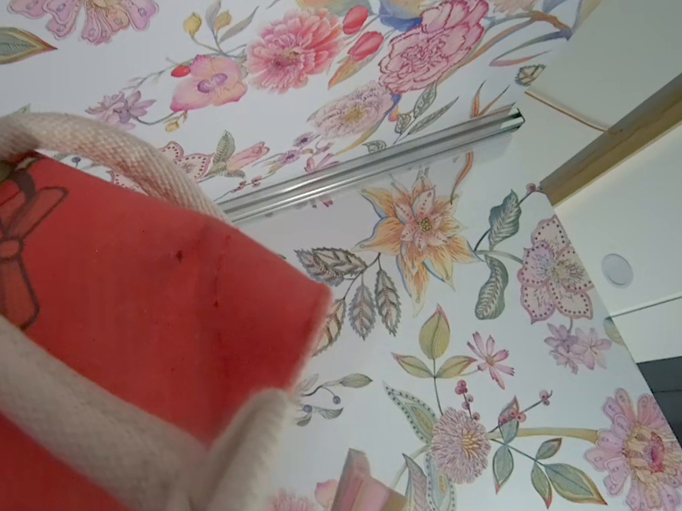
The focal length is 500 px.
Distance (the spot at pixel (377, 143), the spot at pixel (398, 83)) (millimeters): 163
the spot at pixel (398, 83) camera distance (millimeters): 775
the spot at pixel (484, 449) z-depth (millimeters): 870
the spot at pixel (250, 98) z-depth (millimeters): 638
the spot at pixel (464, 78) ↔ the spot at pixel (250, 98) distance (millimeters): 365
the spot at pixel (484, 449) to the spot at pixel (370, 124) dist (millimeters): 509
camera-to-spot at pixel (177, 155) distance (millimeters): 677
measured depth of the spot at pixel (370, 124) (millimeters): 856
